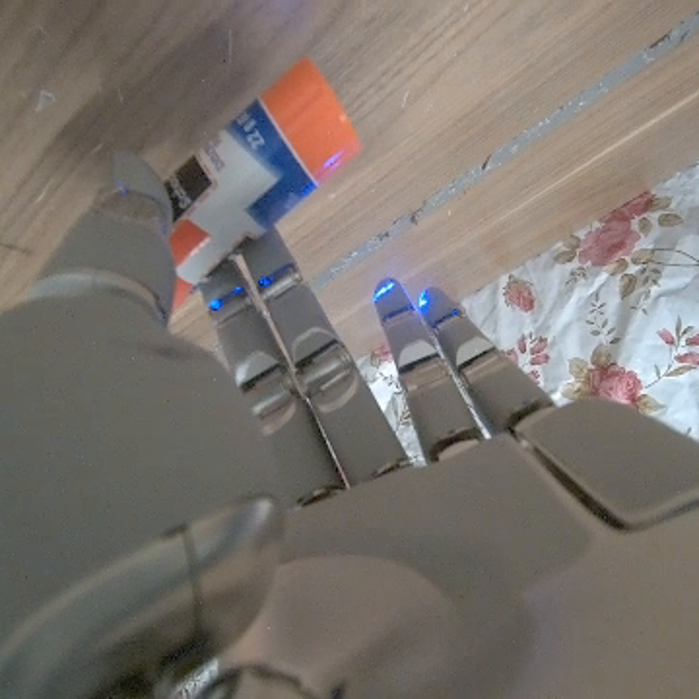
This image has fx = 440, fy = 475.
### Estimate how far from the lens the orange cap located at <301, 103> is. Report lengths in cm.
Around 11.2 cm.

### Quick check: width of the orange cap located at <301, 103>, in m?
Around 0.016 m.

